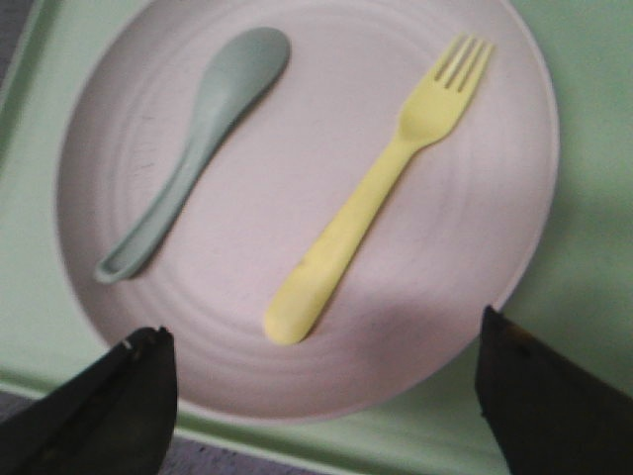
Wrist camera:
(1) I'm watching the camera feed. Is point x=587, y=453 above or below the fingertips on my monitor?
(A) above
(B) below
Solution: (B) below
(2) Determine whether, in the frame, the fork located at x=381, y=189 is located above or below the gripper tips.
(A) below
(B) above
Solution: (B) above
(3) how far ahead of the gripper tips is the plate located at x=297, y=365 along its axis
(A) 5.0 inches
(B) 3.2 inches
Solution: (B) 3.2 inches
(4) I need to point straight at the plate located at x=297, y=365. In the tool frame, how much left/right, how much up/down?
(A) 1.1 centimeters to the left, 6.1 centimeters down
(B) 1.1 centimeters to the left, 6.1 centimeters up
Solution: (A) 1.1 centimeters to the left, 6.1 centimeters down
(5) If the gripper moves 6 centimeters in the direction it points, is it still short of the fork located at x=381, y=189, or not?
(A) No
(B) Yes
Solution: (B) Yes
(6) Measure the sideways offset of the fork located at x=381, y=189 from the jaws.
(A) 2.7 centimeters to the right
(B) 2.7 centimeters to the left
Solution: (A) 2.7 centimeters to the right
